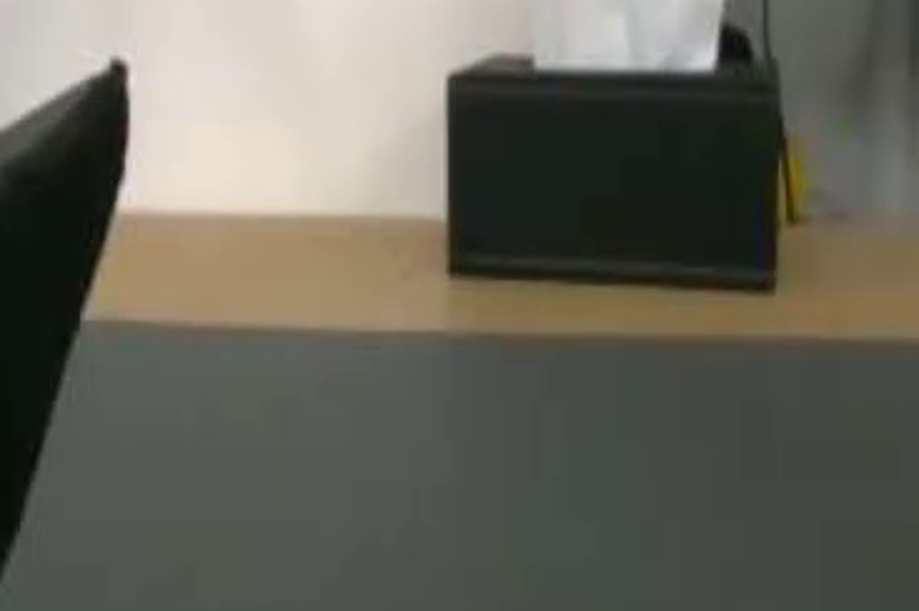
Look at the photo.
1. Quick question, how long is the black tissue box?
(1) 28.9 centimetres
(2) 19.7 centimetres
(2)
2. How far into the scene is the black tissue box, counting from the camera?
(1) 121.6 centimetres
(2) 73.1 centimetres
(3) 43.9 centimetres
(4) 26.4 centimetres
(2)
